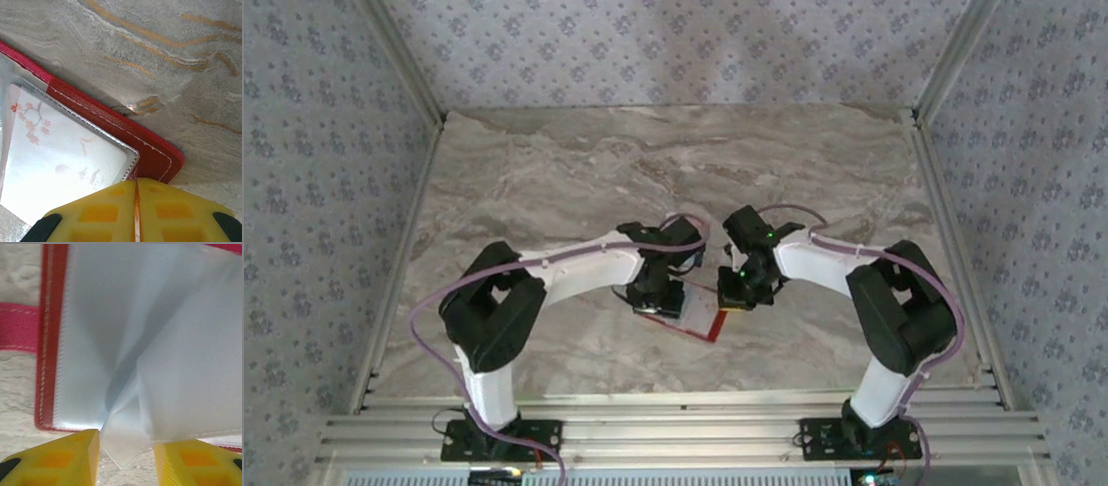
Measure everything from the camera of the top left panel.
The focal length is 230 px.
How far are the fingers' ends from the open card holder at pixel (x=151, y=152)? 2cm
